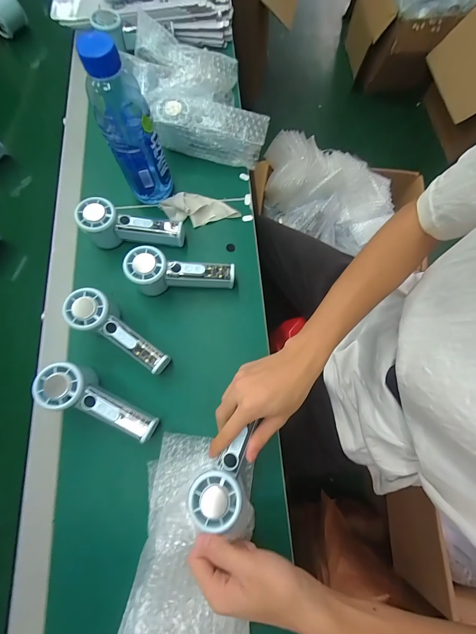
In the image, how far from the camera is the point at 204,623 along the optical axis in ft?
0.961

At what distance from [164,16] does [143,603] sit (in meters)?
0.940

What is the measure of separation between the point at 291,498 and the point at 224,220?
88.2 centimetres

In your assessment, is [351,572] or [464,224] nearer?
[464,224]

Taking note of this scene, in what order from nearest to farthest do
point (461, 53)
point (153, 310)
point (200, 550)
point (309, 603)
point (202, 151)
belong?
point (309, 603) → point (200, 550) → point (153, 310) → point (202, 151) → point (461, 53)

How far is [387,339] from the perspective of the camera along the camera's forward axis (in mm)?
403

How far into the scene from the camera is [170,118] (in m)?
0.442

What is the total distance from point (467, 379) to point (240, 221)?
371 mm

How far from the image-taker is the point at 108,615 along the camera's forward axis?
0.352m

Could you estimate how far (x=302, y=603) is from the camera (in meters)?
0.241

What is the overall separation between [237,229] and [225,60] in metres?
0.310

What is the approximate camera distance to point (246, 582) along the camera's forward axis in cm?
24.7

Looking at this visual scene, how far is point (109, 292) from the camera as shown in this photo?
1.414 ft

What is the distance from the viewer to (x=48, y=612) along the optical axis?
338mm

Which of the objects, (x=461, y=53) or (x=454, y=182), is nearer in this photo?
(x=454, y=182)

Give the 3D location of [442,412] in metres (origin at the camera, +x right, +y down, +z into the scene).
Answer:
(0.192, 0.089, 0.254)

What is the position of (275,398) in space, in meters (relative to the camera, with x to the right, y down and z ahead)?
(0.042, 0.091, 0.305)

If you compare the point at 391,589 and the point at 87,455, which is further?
the point at 391,589

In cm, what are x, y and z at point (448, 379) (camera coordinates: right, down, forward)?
(20.2, 6.0, 26.0)

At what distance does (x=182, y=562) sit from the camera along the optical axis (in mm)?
303

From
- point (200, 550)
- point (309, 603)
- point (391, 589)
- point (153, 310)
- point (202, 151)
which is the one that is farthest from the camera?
point (391, 589)

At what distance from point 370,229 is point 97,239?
750 mm

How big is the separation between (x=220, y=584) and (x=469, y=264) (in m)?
0.380
